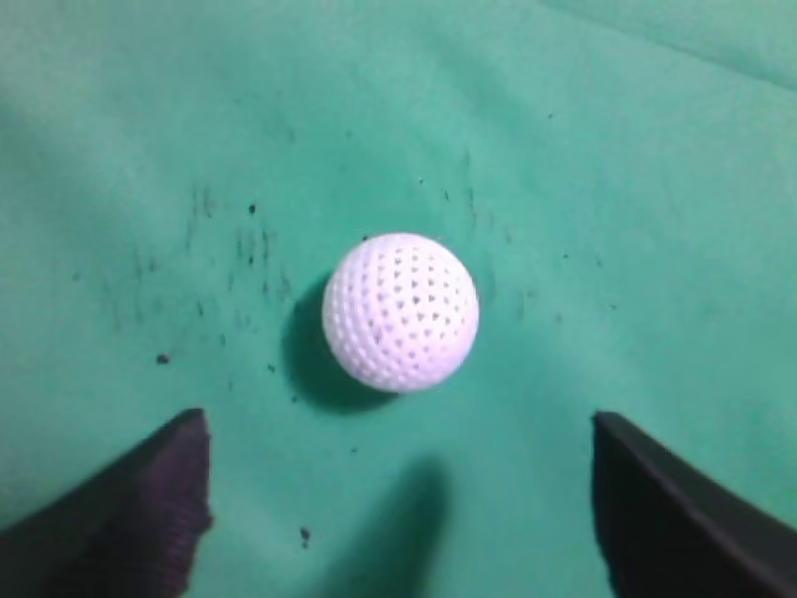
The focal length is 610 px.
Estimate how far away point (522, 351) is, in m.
0.182
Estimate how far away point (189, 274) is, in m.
0.177
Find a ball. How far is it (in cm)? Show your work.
Position in the image: (400, 295)
Edge pixels: (400, 233), (400, 391)
Apparent size = 391 - 233 = 158 px
Physical size: about 3.9 cm
Depth = focal length * physical size / apparent size = 610 * 3.9 / 158 = 15.1 cm
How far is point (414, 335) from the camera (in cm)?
14.3
